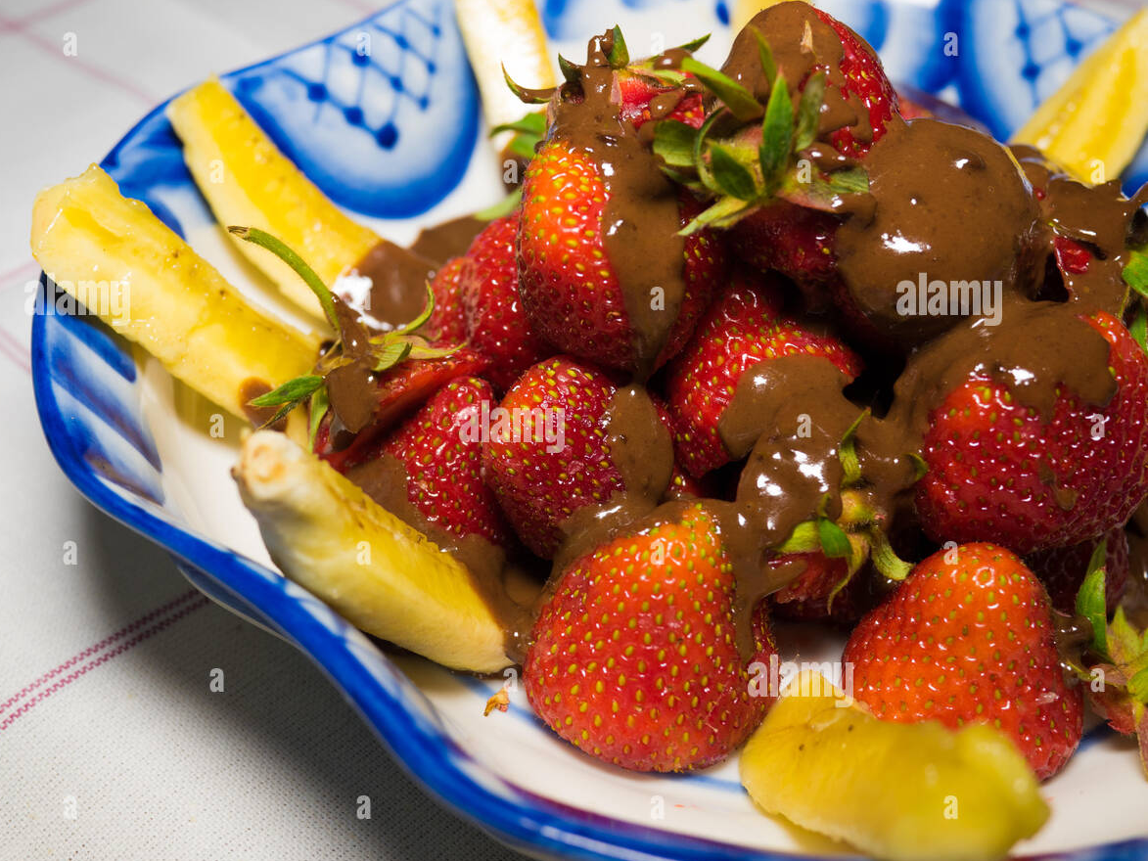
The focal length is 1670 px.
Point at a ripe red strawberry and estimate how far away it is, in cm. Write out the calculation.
Position in the image: (800, 203)
Opposite edges: (800, 283), (817, 11)
Size in the image = sqrt((817 - 800)^2 + (283 - 11)^2) = 273 px
Physical size ≈ 4.2 cm
Depth = focal length * physical size / size in the image = 1670 * 4.2 / 273 = 25.7 cm
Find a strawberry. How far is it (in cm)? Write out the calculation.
Position in the image: (648, 649)
Opposite edges: (627, 768), (673, 506)
Size in the image = sqrt((673 - 627)^2 + (768 - 506)^2) = 266 px
Physical size ≈ 3.9 cm
Depth = focal length * physical size / size in the image = 1670 * 3.9 / 266 = 24.5 cm
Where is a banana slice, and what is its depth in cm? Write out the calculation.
Position in the image: (893, 782)
Opposite edges: (748, 742), (1042, 823)
Size in the image = sqrt((1042 - 748)^2 + (823 - 742)^2) = 305 px
Physical size ≈ 4.1 cm
Depth = focal length * physical size / size in the image = 1670 * 4.1 / 305 = 22.4 cm
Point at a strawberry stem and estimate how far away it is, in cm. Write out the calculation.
Position in the image: (295, 264)
Opposite edges: (231, 225), (339, 322)
Size in the image = sqrt((339 - 231)^2 + (322 - 225)^2) = 145 px
Physical size ≈ 2.4 cm
Depth = focal length * physical size / size in the image = 1670 * 2.4 / 145 = 27.6 cm
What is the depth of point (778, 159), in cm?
23.9
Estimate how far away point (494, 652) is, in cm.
26.4
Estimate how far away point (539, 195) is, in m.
0.26
